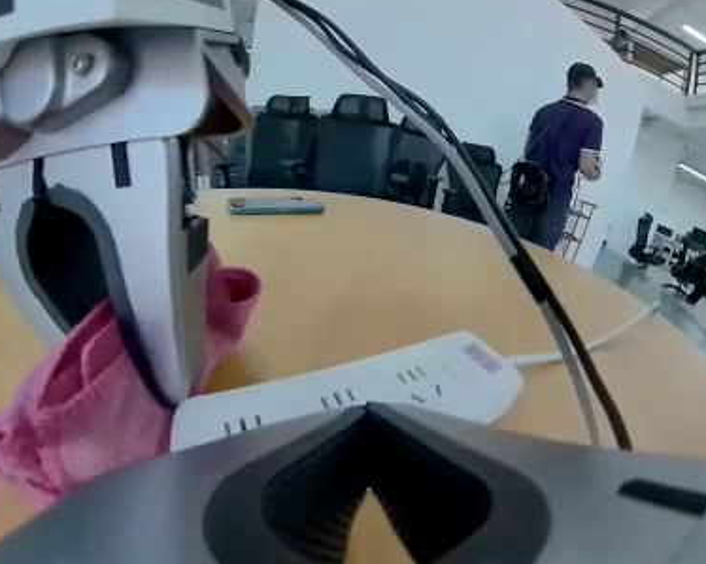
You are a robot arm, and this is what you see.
(1) How much is the distance from the surface at (x=268, y=116) to the surface at (x=399, y=59)?
Solution: Roughly 1.37 meters.
(2) Depth to the surface at (x=478, y=16), please.
Solution: Roughly 1.84 meters.
(3) Assess if the surface at (x=268, y=116) is at a larger distance from the camera than the surface at (x=493, y=163).
Solution: No.
(4) What's the depth of the surface at (x=276, y=149) in this frame?
Solution: Roughly 2.08 meters.
(5) What's the spatial distance between the surface at (x=493, y=163) and the surface at (x=478, y=16)?
Solution: Roughly 1.43 meters.
(6) Estimate depth: the surface at (x=384, y=42).
Solution: Roughly 2.18 meters.
(7) Please report the distance between the lens and the surface at (x=518, y=112).
Solution: Roughly 2.15 meters.
